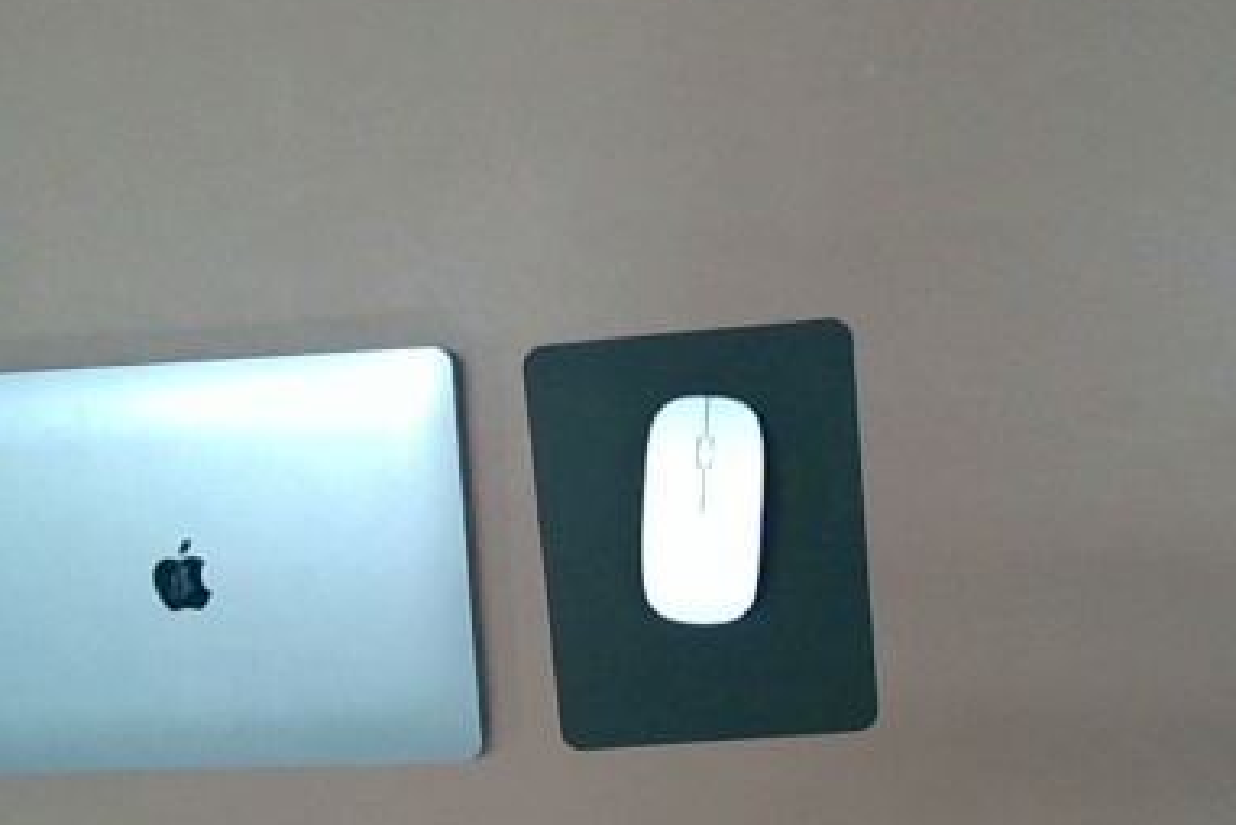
Measure the white mouse near (706, 451) for me, longest side.
113 mm.
What's the grasp width for the white mouse near (706, 451)?
59 mm.
Based on this photo, what's the distance between the silver laptop near (182, 564) and the white mouse near (706, 451)?
279 mm.
